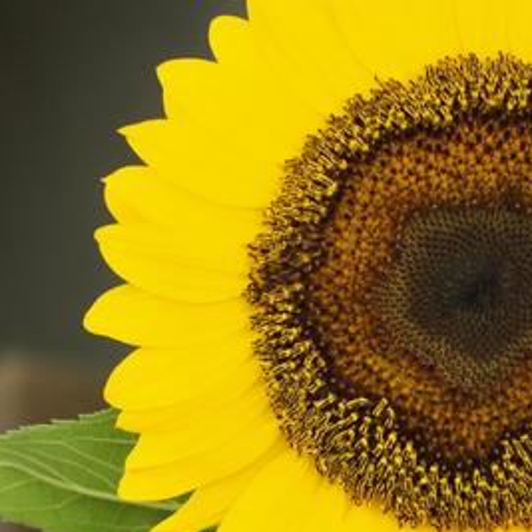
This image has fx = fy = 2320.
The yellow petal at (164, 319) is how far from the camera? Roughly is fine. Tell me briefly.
The yellow petal at (164, 319) sits about 50 centimetres away.
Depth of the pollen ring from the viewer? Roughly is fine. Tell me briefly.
Somewhere near 52 centimetres.
